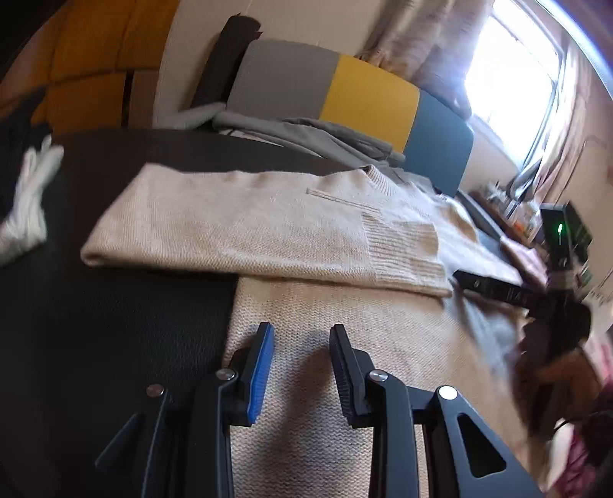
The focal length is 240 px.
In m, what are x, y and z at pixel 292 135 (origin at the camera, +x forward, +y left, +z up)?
(0.667, 0.028, 0.414)

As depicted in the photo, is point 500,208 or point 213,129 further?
point 500,208

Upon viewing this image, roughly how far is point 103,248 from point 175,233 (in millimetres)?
56

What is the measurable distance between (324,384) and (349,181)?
26.4 centimetres

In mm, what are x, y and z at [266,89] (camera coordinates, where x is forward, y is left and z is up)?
(726, 140, 692)

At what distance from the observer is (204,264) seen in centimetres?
13.6

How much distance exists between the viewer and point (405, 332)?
14.9 cm

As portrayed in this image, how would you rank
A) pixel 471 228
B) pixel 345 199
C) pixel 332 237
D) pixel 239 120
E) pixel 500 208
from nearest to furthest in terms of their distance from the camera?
pixel 332 237 → pixel 345 199 → pixel 471 228 → pixel 239 120 → pixel 500 208

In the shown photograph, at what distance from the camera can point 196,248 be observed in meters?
0.138

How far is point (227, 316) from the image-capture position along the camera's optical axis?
132 mm

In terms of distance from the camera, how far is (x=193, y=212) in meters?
0.164

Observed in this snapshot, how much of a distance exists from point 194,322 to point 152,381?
0.143 ft

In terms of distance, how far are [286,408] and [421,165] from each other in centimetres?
108.2

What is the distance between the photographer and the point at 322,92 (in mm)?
734

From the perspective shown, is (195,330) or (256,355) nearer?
(256,355)

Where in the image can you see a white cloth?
(27, 207)

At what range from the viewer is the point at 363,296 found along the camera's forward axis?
0.531 feet

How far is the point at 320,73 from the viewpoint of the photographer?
69.5cm
